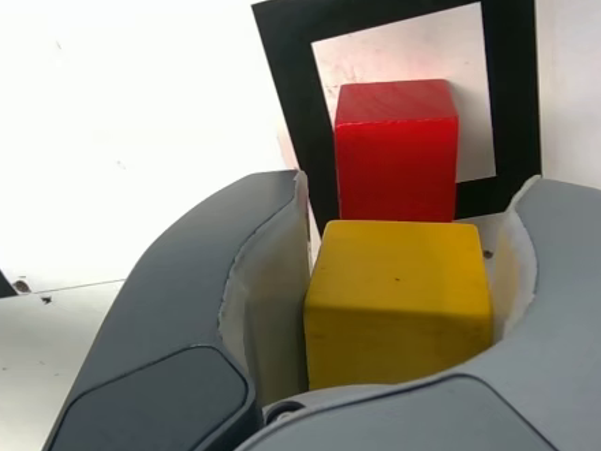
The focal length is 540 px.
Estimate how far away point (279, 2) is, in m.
0.192
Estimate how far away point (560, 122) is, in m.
0.205
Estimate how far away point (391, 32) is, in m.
0.193
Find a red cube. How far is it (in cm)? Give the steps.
Location: (396, 129)
Edges: (336, 150), (456, 150)
Size in the image = 456 - 336 = 120 px
True size: about 3.9 cm
Depth = focal length * true size / size in the image = 540 * 3.9 / 120 = 17.6 cm
